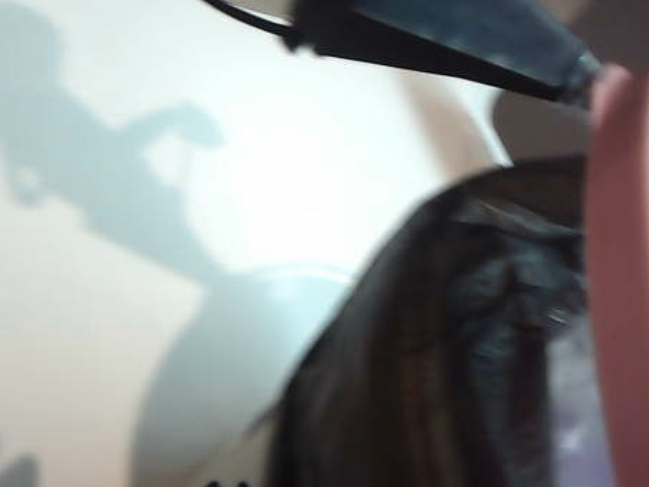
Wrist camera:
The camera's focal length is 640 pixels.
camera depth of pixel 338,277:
22 inches
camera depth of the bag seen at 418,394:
6 inches
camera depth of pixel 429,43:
7 inches
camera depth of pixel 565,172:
9 inches
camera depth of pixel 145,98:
21 inches
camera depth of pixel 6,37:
20 inches
